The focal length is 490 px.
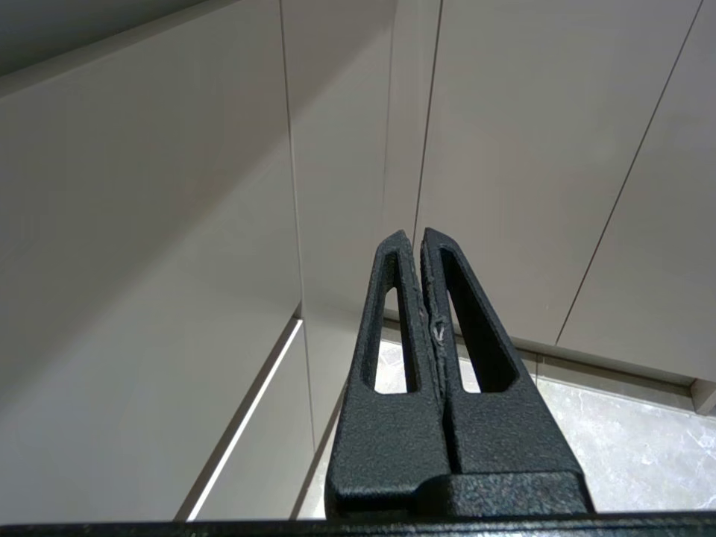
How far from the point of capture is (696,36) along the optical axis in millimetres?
595

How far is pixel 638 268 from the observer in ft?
2.673

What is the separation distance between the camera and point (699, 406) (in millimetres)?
963

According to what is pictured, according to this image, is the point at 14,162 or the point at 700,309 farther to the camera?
the point at 700,309

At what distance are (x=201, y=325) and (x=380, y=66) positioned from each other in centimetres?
43.2

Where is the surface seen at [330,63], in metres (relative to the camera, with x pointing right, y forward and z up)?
(-0.028, 0.463, 0.194)

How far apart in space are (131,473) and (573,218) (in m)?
0.731

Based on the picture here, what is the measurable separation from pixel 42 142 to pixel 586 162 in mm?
725

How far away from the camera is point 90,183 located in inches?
8.78

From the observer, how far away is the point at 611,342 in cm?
93.0

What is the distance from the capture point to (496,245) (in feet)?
2.863

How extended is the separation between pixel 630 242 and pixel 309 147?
1.975 feet

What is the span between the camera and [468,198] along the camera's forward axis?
82.9cm

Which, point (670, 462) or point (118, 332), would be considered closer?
point (118, 332)

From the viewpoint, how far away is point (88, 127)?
21.5 centimetres

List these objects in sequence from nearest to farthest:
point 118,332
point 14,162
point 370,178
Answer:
point 14,162 < point 118,332 < point 370,178

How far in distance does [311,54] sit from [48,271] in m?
0.294

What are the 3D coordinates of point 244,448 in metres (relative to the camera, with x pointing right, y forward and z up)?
(-0.112, 0.472, -0.175)

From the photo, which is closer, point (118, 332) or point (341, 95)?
point (118, 332)

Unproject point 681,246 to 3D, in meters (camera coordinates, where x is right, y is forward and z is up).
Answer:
(0.523, 0.768, 0.036)

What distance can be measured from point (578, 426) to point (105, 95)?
990mm

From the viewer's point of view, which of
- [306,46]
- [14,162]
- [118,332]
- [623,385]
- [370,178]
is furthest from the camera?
[623,385]

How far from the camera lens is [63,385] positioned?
0.232 meters
